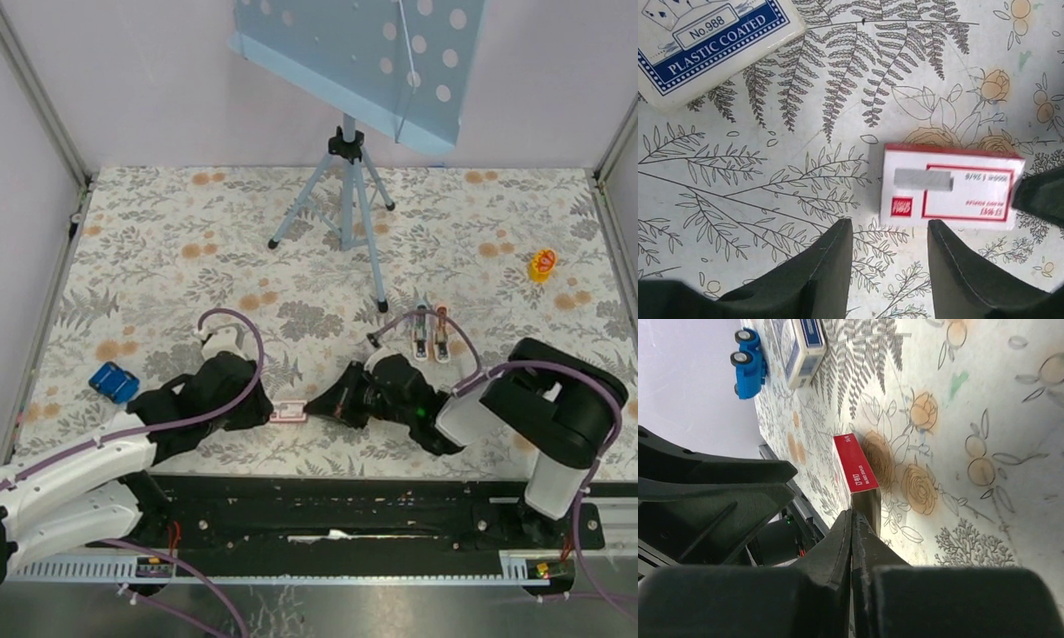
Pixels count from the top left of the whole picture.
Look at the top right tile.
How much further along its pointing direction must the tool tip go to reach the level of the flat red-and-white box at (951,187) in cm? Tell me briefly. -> 3.1 cm along the approach axis.
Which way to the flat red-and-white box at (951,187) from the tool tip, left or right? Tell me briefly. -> I'd say right.
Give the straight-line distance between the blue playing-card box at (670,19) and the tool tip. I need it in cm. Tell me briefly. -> Approximately 10.9 cm.
